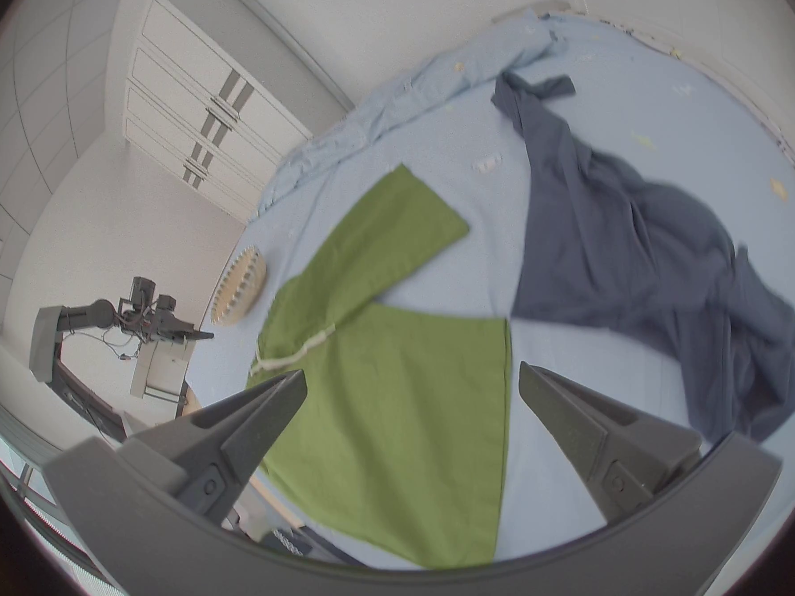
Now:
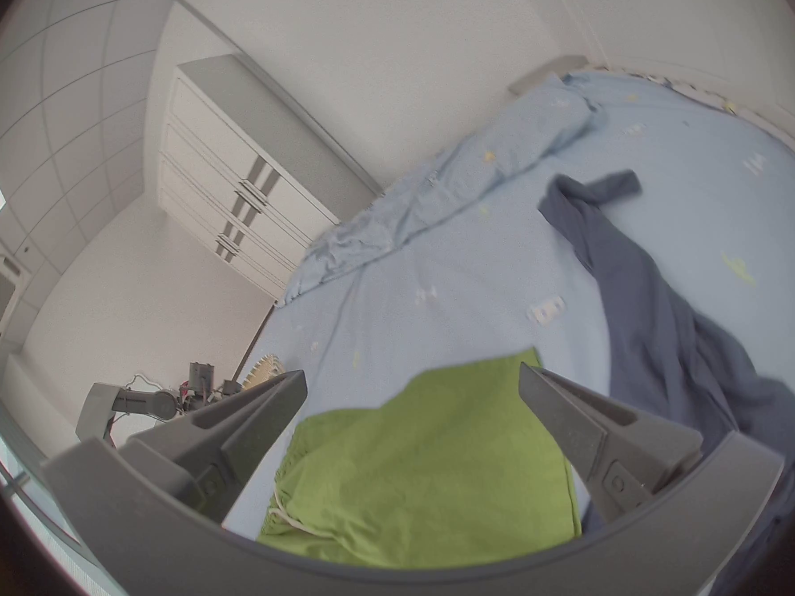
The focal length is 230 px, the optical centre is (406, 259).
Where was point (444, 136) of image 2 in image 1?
[422, 59]
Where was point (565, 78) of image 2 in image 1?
[543, 16]
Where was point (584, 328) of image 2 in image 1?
[514, 171]
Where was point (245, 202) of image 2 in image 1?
[215, 120]
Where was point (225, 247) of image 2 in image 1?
[192, 172]
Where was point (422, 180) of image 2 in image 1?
[396, 87]
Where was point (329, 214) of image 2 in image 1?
[302, 128]
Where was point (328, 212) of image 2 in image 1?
[301, 126]
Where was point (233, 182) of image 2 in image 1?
[204, 99]
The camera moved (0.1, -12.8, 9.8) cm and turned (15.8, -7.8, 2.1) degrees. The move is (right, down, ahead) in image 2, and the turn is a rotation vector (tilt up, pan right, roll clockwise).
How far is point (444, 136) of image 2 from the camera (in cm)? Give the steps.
Match in image 1: (422, 59)
Lens distortion: too large to triangulate
Depth ~ 138.4 cm
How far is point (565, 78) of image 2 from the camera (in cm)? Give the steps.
Match in image 1: (543, 16)
Lens distortion: too large to triangulate
Depth ~ 59.5 cm
